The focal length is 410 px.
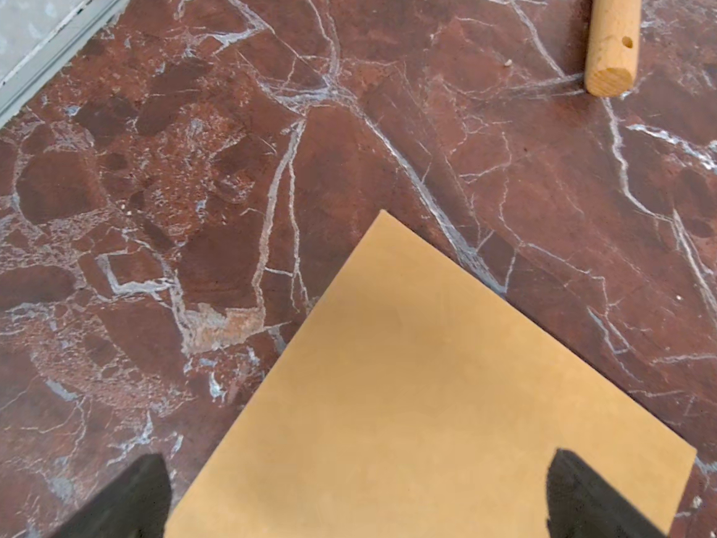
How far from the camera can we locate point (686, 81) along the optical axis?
0.753 ft

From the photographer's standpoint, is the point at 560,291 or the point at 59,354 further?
the point at 560,291

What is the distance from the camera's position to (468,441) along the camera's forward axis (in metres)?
0.180

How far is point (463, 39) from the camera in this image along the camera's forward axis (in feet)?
0.714

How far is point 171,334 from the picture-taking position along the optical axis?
6.94 inches

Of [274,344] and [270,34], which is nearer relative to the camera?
[274,344]

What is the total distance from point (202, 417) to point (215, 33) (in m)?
0.171

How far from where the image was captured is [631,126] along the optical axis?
220 millimetres

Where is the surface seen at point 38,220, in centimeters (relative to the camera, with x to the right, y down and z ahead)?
(-13.9, -2.0, 17.8)

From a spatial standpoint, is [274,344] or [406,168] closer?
[274,344]

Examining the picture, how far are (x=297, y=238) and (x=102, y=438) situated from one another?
0.353 ft

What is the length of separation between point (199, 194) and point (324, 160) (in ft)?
0.195

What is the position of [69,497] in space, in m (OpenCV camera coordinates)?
(-0.110, 0.081, 0.163)

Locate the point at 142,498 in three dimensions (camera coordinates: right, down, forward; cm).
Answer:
(-4.5, 4.5, 8.9)

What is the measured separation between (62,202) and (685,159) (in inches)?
12.18

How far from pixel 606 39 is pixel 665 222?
92mm

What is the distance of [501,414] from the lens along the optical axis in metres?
0.183

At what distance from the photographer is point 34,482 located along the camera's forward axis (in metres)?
0.162

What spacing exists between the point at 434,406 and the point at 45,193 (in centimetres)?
19.1

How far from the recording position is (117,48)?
19.6 cm

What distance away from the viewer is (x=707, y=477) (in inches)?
7.58
